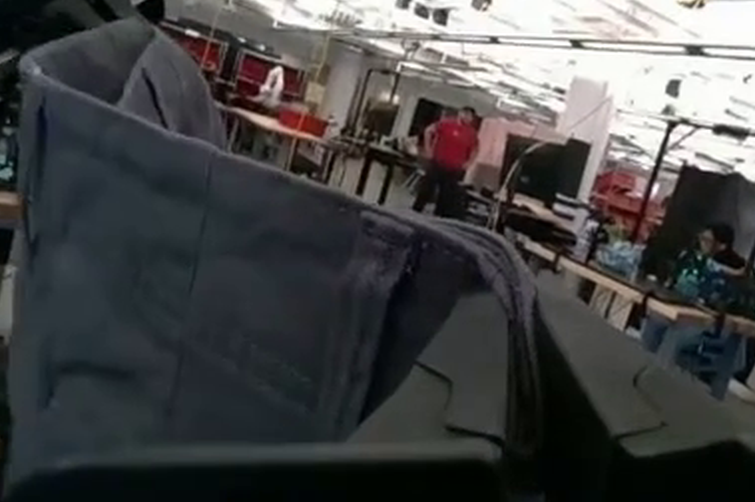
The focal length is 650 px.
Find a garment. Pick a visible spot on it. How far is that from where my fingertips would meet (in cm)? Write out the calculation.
Where the fingertips would meet: at (500, 322), depth: about 10.9 cm
Garment: at (453, 132), depth: about 511.6 cm
Ahead = object depth - fingertip depth = 511.6 - 10.9 = 500.7 cm
Right of the fingertips: about 11.2 cm
Down from the fingertips: about -64.5 cm
Total distance = sqrt(ahead^2 + right^2 + down^2) = sqrt(500.7^2 + 11.2^2 + (-64.5)^2) = 505.0 cm
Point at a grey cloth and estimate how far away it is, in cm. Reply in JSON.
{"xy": [236, 303], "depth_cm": 13.0}
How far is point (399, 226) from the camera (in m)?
0.114
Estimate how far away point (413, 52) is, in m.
5.657
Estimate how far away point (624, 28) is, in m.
5.359
